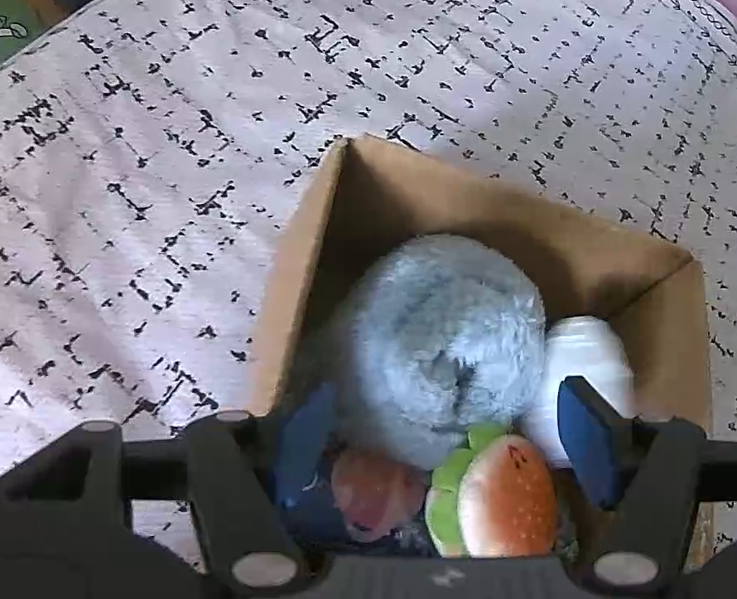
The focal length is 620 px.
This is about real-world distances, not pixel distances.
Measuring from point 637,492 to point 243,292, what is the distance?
220 millimetres

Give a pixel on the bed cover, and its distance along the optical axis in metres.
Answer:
[204,121], 0.297 metres

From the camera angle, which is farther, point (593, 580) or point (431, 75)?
point (431, 75)

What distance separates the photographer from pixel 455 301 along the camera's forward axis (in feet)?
0.658

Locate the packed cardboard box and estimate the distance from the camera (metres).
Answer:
(370, 195), 0.224 metres

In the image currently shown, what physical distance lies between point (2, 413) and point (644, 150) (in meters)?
0.415

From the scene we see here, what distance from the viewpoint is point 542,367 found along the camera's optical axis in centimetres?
21.9

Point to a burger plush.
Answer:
(503, 498)

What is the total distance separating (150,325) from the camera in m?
0.251

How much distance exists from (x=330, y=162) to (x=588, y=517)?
7.33 inches

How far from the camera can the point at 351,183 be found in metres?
0.220

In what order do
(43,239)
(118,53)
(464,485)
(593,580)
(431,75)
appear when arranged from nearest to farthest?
1. (593,580)
2. (464,485)
3. (43,239)
4. (118,53)
5. (431,75)

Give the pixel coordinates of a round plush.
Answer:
(374, 498)

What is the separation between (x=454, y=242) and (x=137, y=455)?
0.142m

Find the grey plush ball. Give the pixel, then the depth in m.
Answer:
[445, 336], 0.200 m

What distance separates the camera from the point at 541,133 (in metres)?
0.367

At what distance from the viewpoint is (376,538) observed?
216 mm

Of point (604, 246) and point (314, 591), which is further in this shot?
point (604, 246)

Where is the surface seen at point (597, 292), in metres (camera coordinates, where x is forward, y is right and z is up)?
(0.253, 0.098, 0.002)

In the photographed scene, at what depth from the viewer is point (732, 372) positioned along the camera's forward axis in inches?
12.62

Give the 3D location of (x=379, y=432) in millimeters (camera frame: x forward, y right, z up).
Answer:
(208, 3, -45)

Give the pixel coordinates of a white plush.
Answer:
(590, 361)

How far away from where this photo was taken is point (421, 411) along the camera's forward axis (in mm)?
202
